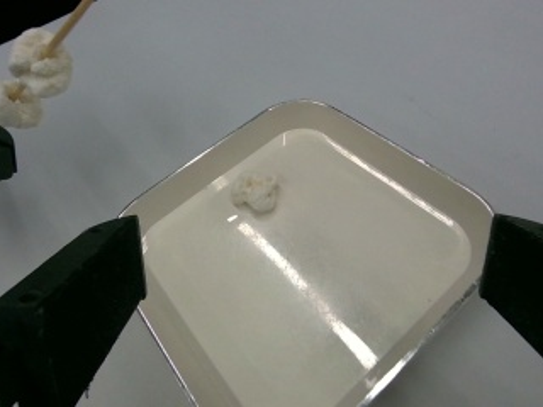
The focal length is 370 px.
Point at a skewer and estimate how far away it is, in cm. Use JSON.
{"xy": [17, 94], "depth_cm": 15.1}
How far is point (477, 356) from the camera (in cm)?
14.6
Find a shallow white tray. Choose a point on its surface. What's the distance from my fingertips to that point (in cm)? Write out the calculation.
Where the fingertips would meet: pixel (306, 224), depth ≈ 11.2 cm
Shallow white tray: pixel (304, 292), depth ≈ 17.2 cm
Forward = object depth − fingertip depth = 17.2 − 11.2 = 6.0 cm
Right of the fingertips ≈ 0.4 cm
Down from the fingertips ≈ 3.5 cm
Distance = √(forward² + right² + down²) = √(6.0² + 0.4² + 3.5²) = 7.0 cm
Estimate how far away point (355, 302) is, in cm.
16.5
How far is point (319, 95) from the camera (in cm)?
25.8
